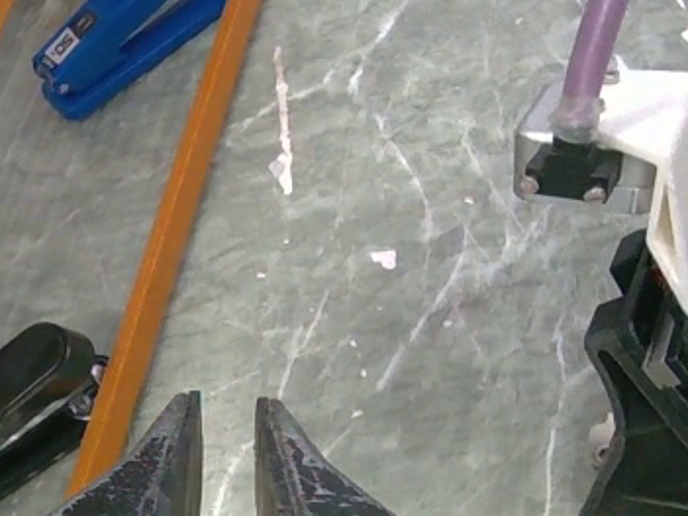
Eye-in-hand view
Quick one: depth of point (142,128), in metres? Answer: 0.447 m
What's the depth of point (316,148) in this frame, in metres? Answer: 0.433 m
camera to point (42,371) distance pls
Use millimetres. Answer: 304 mm
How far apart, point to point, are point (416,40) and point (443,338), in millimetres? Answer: 187 mm
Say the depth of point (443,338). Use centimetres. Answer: 37.4 cm
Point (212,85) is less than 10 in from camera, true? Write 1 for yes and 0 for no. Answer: 0
